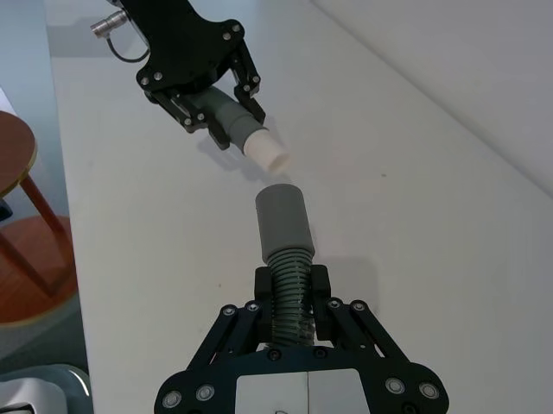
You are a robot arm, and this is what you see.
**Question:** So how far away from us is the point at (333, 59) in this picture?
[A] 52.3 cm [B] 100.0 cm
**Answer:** A

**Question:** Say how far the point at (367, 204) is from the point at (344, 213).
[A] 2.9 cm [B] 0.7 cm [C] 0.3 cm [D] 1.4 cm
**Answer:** A

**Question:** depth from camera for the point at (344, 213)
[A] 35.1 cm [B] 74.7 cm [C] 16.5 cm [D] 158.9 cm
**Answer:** A

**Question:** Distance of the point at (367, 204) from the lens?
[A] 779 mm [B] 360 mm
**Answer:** B

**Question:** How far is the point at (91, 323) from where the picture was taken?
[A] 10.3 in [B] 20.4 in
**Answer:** A

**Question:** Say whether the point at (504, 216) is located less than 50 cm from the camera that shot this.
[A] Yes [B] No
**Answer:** A

